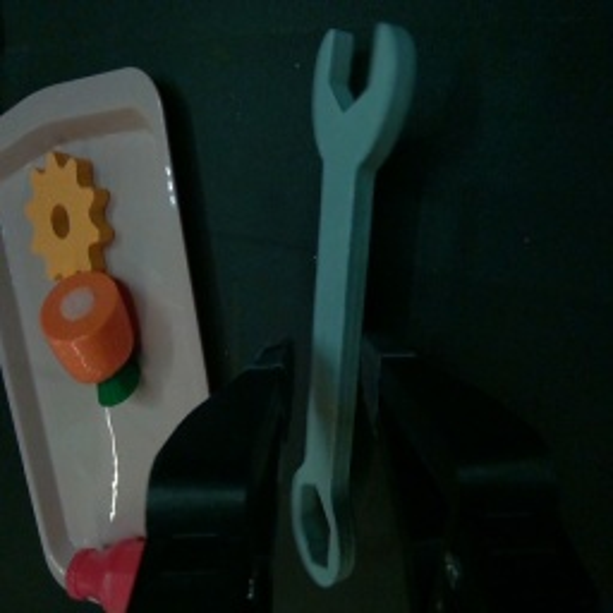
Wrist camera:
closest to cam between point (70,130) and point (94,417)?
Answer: Point (70,130) is closest.
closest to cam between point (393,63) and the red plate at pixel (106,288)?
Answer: Point (393,63) is closest.
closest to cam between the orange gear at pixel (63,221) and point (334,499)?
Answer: Point (334,499) is closest.
